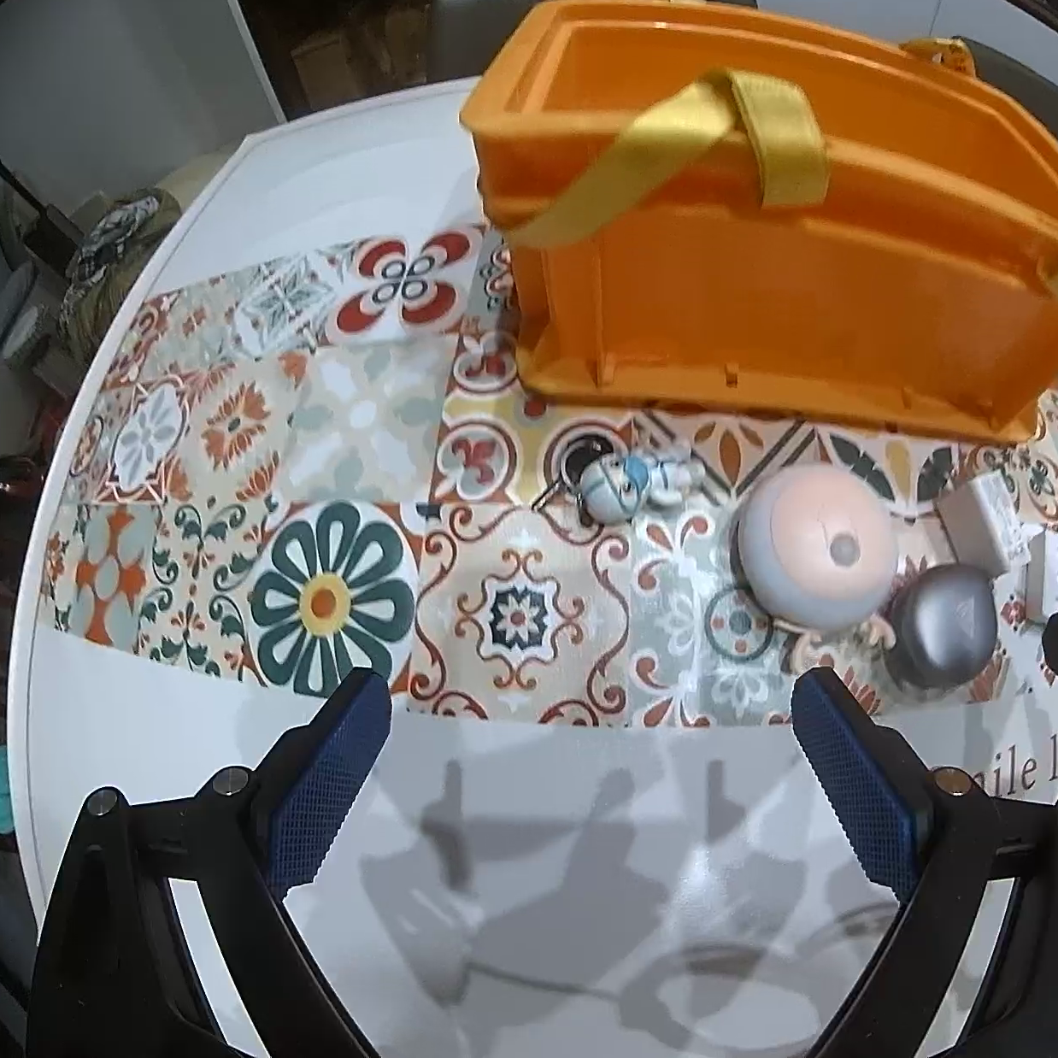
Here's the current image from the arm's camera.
1. If you measured the blue-and-white figurine with a tape, what would you get along its longest side? A rough figure will do. Reply in plain English.
I'd guess 5 cm.
2. How wide does the hand have to open to take the blue-and-white figurine? A rough figure will do. Reply in plain English.
It measures about 2 cm.
3. Need depth of the orange bin from the camera. A rough figure will do. Reply in plain English.
Around 16 cm.
